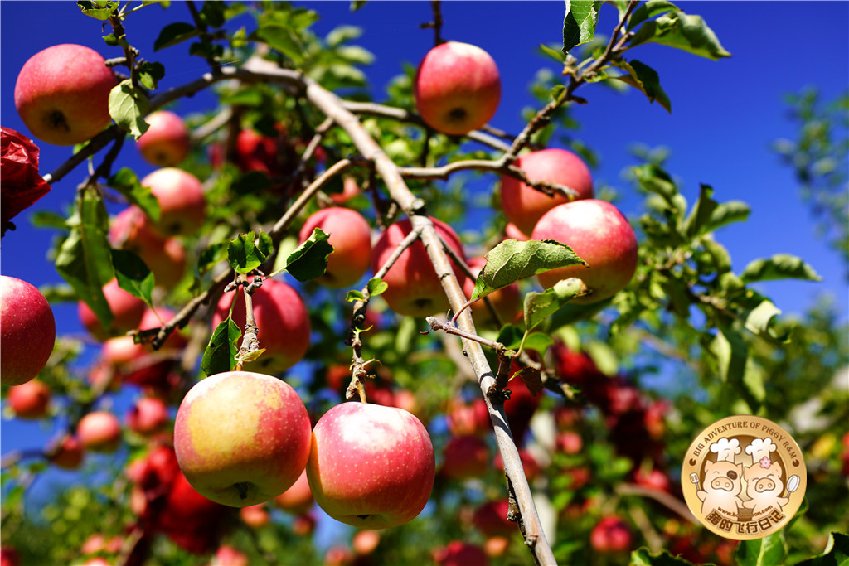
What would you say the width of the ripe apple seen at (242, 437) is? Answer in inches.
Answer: About 3.1 in, judging by the image.
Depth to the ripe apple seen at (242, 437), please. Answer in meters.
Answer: 0.378 m from the camera.
